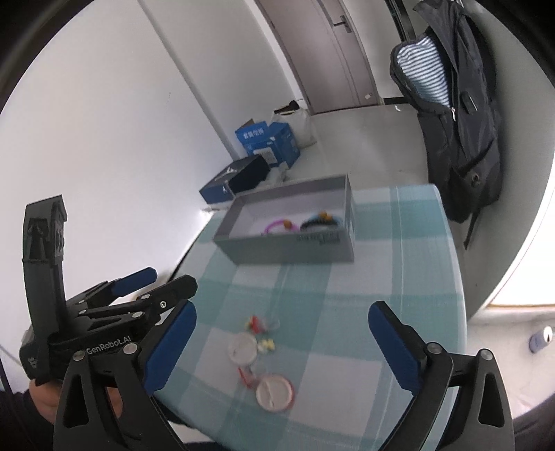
Say the depth of point (377, 312). (Unit: centimetres) Roughly 9.2 centimetres.
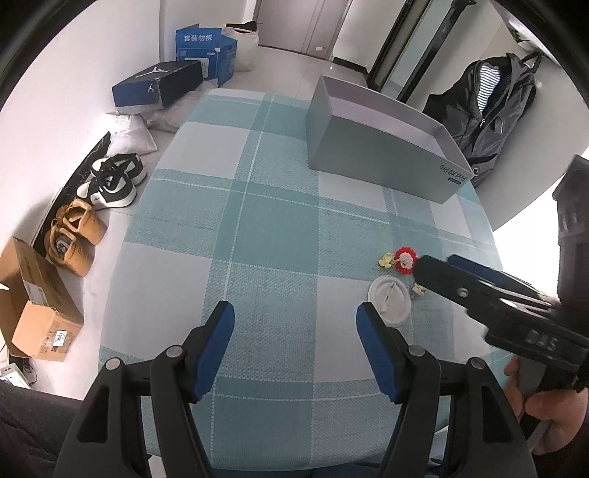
Say the depth of point (311, 93). (Unit: centimetres) Roughly 115.0 centimetres.
